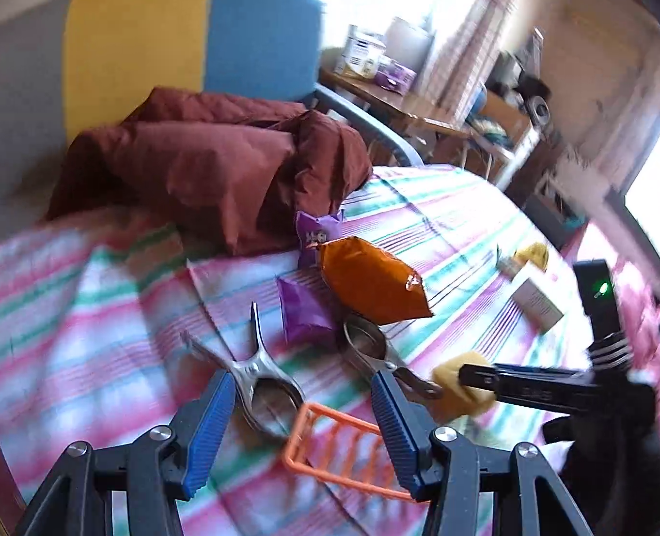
Q: If you stretched a string from the spot at (311,311) straight to the spot at (269,327), how long would it be?
A: 4.3 cm
Q: If you stretched a string from the spot at (291,497) straight to the spot at (157,387), how long would it be?
A: 12.8 cm
Q: If you stretched a string from the spot at (445,153) straight to the spot at (304,469), how long would it be?
A: 140.8 cm
Q: Pick the nearer of the spot at (269,327) and the spot at (304,469).
A: the spot at (304,469)
Q: How far is the spot at (291,497) from me, looking through this camera?
A: 15.6 cm
